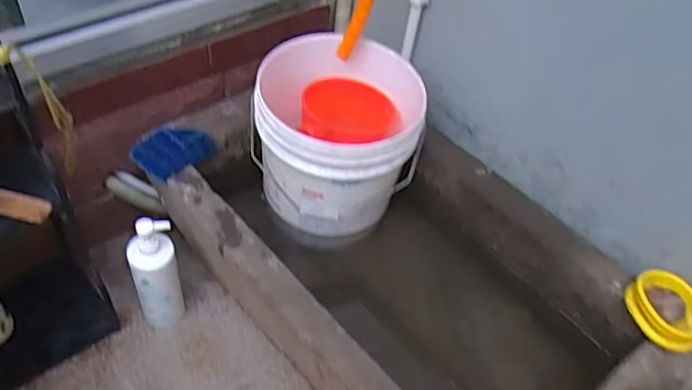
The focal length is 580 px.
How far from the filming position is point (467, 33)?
1097 mm

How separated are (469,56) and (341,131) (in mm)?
274

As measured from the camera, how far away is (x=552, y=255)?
104.2 centimetres

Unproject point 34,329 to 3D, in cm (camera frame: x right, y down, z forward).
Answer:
(-58.9, 25.5, 103.9)

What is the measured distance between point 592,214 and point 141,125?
83.8 centimetres

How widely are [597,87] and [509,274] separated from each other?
37.5 centimetres

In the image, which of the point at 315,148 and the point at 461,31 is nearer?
the point at 315,148

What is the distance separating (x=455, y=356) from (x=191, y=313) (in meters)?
0.531

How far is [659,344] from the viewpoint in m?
0.901

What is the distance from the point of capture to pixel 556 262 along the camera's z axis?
1036mm

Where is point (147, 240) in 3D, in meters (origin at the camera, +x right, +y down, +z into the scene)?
(-0.339, 0.078, 0.957)

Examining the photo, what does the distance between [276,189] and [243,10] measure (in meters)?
0.347

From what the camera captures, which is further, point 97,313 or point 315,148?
point 97,313

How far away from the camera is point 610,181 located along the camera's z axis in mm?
998

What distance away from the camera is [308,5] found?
3.996 feet

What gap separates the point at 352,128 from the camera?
1.128 meters

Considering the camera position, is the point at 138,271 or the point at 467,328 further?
the point at 467,328

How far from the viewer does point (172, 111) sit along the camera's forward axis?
1.107 m

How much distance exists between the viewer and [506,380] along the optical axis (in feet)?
3.393

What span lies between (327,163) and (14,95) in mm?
462

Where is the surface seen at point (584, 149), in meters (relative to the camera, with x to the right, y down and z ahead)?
(0.402, -0.073, 1.015)
